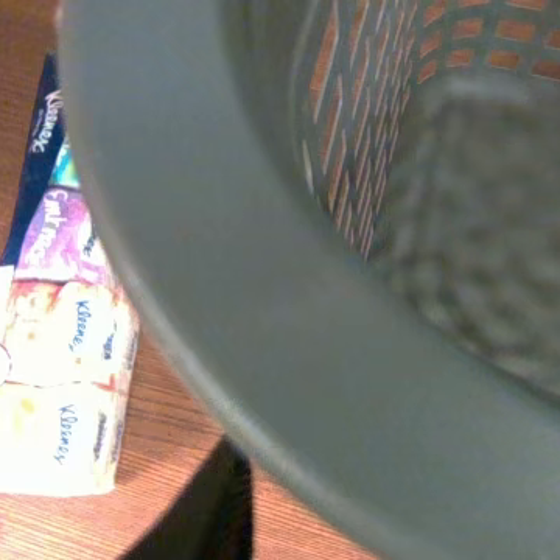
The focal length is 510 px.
If this photo were rotated 180 degrees, would the long colourful tissue pack end up right of centre?
Yes
Would nudging the long colourful tissue pack a little to the right in the camera's view make the gap between the long colourful tissue pack and the gripper larger or smaller?
Smaller
